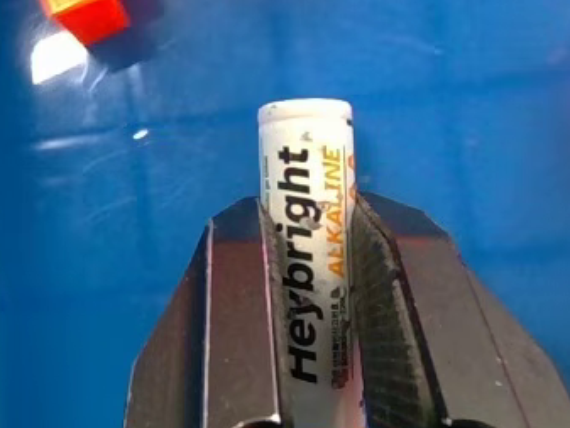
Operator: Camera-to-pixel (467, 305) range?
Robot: Approx. 73mm
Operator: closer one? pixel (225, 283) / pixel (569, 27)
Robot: Pixel (225, 283)
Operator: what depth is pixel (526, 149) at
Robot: Approx. 125mm
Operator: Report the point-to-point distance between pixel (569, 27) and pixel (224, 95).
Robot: Approx. 65mm
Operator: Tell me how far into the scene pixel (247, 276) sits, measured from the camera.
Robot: Approx. 77mm
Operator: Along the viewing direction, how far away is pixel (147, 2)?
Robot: Approx. 121mm
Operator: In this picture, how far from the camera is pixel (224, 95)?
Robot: Approx. 122mm
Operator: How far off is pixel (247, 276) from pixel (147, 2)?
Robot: Approx. 68mm
